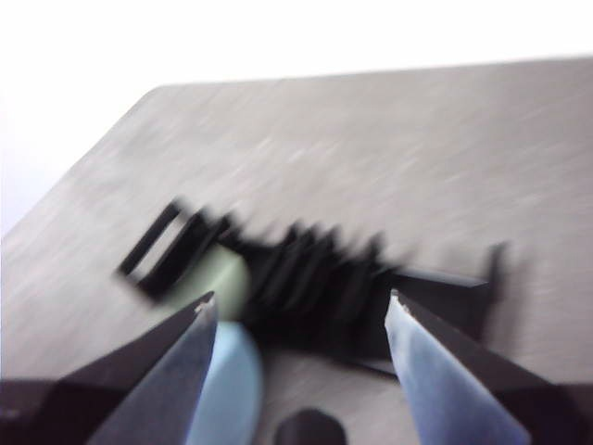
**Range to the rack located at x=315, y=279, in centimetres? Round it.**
around 43 centimetres

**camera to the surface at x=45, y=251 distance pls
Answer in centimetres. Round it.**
around 70 centimetres

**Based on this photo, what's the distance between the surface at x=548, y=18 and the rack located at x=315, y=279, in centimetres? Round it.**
around 50 centimetres

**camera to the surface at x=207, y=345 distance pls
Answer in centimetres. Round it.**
around 11 centimetres

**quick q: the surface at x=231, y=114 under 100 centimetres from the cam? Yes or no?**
yes

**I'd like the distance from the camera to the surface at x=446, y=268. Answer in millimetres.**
around 444 millimetres

